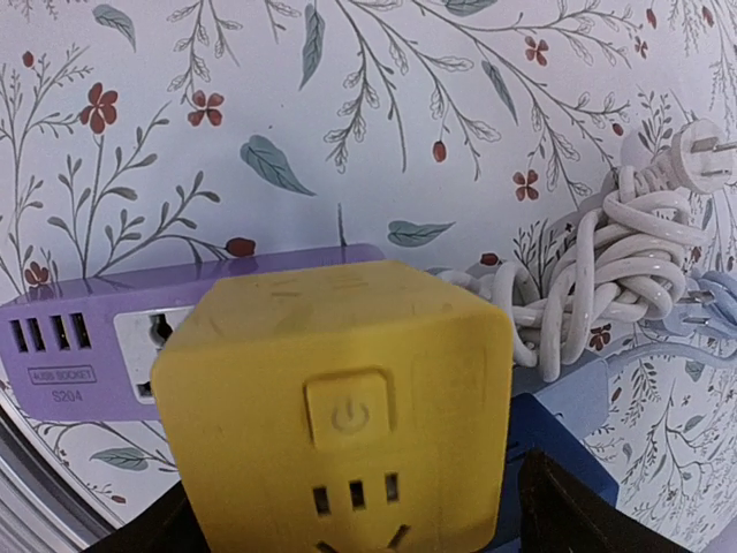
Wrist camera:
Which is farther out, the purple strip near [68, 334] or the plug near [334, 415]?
the purple strip
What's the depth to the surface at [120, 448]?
15.0 cm
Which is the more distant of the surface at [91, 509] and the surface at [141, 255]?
the surface at [91, 509]
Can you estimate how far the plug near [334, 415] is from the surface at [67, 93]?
16.1 cm
